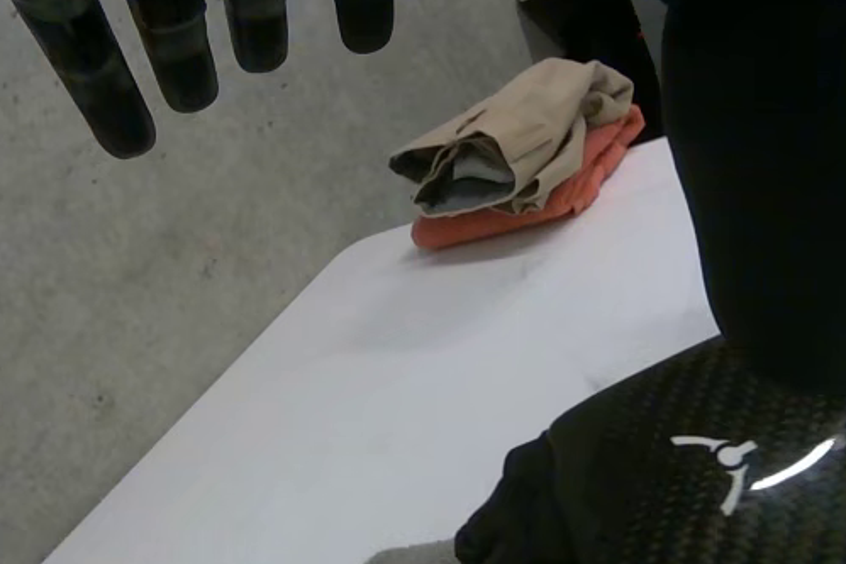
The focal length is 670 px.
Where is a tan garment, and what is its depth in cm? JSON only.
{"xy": [502, 154], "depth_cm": 57.7}
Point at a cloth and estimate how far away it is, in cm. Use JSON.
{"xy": [607, 143], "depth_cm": 66.5}
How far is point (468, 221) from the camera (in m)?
0.699
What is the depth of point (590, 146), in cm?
65.4
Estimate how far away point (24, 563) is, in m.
0.602
